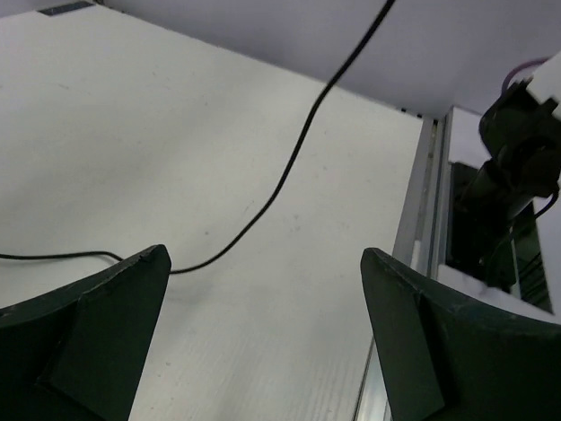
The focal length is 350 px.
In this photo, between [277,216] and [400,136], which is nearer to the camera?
[277,216]

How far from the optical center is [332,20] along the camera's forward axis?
0.620 meters

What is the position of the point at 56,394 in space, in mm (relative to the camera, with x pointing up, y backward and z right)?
(-40, -75, -49)

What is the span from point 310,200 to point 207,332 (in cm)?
18.9

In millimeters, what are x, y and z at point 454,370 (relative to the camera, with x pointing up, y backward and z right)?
(-32, -71, 35)

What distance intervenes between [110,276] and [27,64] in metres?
0.543

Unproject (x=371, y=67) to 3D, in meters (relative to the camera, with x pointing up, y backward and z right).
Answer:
(0.259, -0.644, 0.165)

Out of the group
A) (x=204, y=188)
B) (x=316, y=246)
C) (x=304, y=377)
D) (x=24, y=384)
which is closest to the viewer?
(x=24, y=384)

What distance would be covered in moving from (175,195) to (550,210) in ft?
1.596

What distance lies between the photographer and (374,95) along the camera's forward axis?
0.670 metres

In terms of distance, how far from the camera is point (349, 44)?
63.3 cm

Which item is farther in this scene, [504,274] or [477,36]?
[477,36]

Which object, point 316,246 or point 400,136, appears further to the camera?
point 400,136

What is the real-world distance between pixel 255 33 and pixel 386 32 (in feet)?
0.804

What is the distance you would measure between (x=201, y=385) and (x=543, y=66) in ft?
1.302

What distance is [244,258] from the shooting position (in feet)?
1.067

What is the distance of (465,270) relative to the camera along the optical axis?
0.363m

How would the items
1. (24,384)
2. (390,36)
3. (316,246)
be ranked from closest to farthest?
(24,384), (316,246), (390,36)

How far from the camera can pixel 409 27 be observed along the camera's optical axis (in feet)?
1.925

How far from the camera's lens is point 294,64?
27.13 inches

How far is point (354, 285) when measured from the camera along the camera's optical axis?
32.8 cm

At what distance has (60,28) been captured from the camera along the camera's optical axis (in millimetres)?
588

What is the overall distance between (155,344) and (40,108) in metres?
0.348
